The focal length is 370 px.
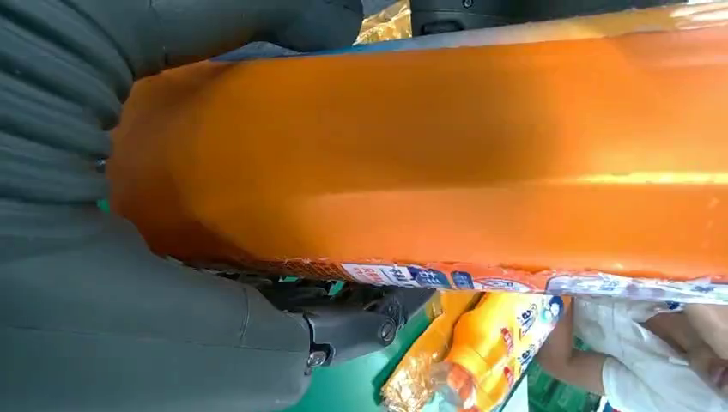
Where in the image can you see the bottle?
(429, 154)

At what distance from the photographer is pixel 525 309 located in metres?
0.48

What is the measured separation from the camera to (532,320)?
0.50m

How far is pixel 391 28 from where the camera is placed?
29.4 cm
